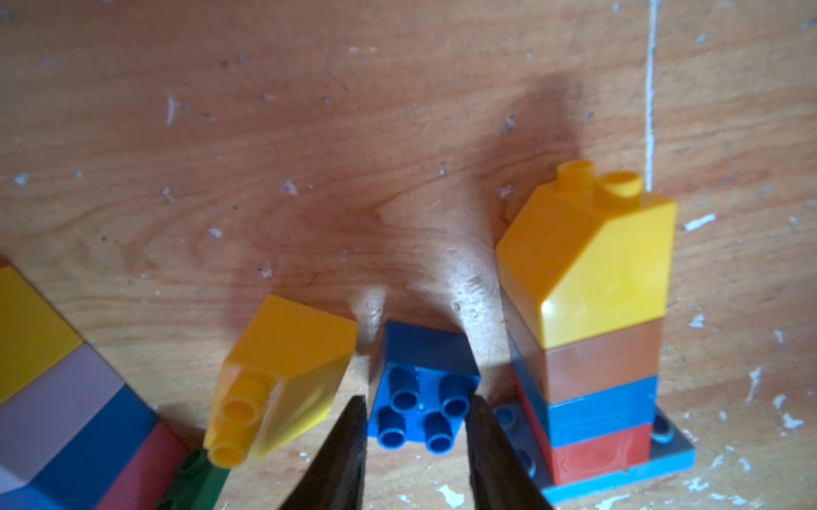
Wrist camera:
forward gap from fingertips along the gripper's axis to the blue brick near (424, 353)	0.5 cm
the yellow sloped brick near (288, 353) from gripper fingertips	4.5 cm
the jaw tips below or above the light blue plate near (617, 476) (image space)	above
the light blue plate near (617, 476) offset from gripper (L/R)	right 6.9 cm
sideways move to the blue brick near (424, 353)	right 0.4 cm
